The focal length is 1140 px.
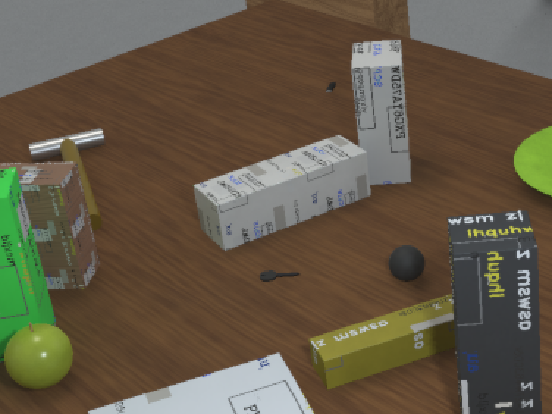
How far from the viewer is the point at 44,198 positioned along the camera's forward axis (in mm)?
1358

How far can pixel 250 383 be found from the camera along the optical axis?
46.39 inches

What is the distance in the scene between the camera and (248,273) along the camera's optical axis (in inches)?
54.89

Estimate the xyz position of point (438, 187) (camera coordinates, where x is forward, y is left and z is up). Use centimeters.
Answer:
(152.6, -21.9, 2.7)

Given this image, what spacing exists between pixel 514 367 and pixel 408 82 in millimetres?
899

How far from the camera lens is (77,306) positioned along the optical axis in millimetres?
1381

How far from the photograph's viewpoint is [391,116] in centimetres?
150.2

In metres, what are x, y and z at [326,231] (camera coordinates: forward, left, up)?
(1.460, -0.065, -0.031)

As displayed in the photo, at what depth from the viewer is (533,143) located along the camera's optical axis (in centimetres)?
156.2

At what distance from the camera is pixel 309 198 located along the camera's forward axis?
4.859 ft

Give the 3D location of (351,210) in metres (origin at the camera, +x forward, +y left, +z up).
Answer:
(1.499, -0.100, -0.005)

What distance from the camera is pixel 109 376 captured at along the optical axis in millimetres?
1247

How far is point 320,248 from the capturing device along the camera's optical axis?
4.671 ft

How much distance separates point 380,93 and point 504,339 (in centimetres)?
55.3

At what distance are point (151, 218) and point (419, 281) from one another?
40.8cm
